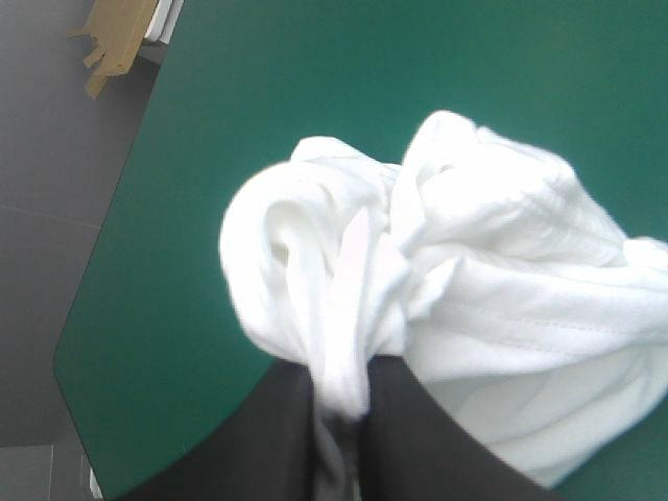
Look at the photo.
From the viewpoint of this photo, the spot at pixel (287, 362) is 9.8 centimeters away.
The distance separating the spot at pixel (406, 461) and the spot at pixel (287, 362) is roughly 3.6 centimeters.
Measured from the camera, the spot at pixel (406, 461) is 6.8 centimeters away.
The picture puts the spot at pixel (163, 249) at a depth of 57.2 centimeters.
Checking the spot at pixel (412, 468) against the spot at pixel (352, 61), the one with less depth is the spot at pixel (412, 468).
